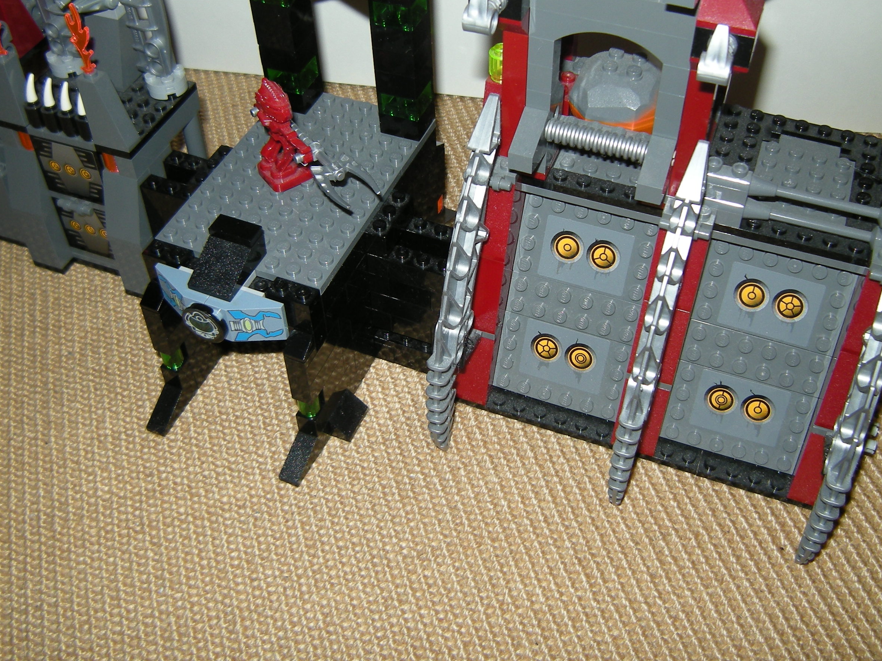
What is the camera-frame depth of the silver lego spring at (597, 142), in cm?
30.7
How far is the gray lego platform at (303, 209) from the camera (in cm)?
36.1
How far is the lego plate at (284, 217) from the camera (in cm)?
36.1
